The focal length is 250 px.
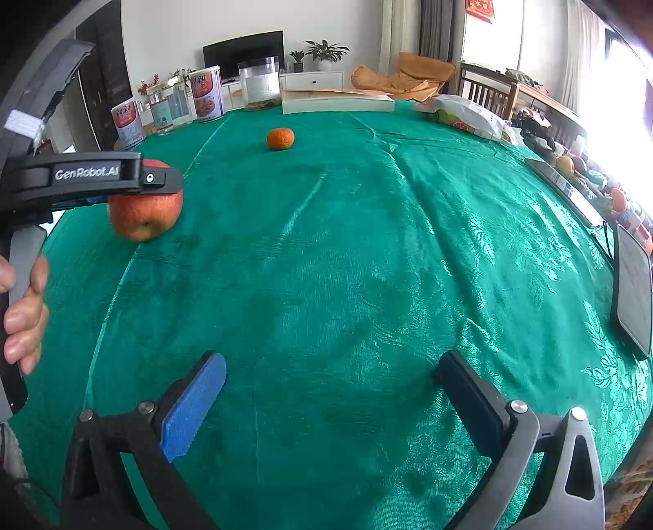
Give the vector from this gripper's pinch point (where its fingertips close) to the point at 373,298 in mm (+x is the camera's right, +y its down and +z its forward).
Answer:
(22, -27, 6)

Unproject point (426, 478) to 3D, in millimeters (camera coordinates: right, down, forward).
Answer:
(41, 84, 77)

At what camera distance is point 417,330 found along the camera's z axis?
4.82 inches

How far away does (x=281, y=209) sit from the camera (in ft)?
0.61

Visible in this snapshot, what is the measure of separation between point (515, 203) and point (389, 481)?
0.869 ft

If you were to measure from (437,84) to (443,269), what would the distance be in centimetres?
224.0

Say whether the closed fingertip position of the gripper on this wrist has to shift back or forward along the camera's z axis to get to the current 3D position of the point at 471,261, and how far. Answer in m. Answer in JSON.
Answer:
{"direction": "forward", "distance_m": 0.021}

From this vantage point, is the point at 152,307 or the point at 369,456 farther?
the point at 152,307

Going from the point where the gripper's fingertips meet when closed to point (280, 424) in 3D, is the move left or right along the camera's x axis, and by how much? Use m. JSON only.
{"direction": "left", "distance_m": 0.022}

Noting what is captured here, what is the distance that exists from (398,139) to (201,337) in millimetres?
312

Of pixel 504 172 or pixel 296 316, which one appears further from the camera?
pixel 504 172

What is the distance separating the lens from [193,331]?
0.12 metres

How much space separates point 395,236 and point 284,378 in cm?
11.4

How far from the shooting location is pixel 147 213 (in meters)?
0.14

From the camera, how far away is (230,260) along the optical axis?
15.3 cm

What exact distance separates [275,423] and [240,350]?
41 mm

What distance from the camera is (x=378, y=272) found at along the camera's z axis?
146 millimetres

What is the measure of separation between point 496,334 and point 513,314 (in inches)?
0.88

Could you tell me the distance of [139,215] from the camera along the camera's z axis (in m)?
0.14

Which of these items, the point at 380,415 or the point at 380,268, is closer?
the point at 380,415

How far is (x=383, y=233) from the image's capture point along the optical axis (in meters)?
0.17

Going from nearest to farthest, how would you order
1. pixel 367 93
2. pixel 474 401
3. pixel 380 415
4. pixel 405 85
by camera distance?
pixel 474 401
pixel 380 415
pixel 367 93
pixel 405 85

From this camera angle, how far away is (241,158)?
252 millimetres

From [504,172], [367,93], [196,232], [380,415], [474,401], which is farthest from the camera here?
[367,93]

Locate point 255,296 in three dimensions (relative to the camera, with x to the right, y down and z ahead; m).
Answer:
(-0.042, 0.009, 0.136)

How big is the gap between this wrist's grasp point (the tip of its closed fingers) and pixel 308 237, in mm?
76

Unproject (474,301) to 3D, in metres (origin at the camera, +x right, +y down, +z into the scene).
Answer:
(0.085, 0.012, 0.131)
